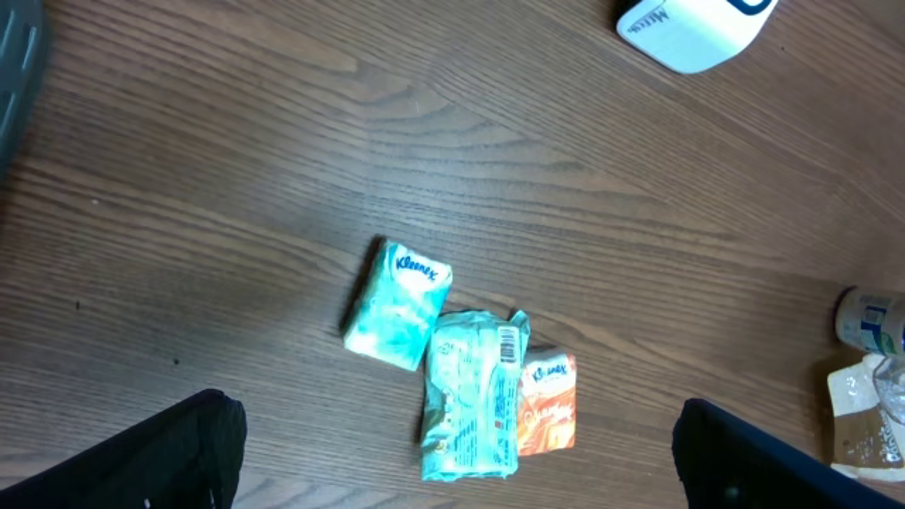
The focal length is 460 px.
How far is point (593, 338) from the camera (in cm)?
38.5
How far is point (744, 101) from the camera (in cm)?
41.4
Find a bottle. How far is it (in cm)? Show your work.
Position in the image: (871, 308)
Endpoints: (870, 289), (870, 351)
Size in the image = 351 - 289 = 62 px
Physical size ≈ 6.4 cm
Distance = focal length × physical size / size in the image = 460 × 6.4 / 62 = 47.5 cm
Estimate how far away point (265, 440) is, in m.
0.31
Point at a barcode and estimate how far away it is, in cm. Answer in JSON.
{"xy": [506, 332], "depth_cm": 33.0}
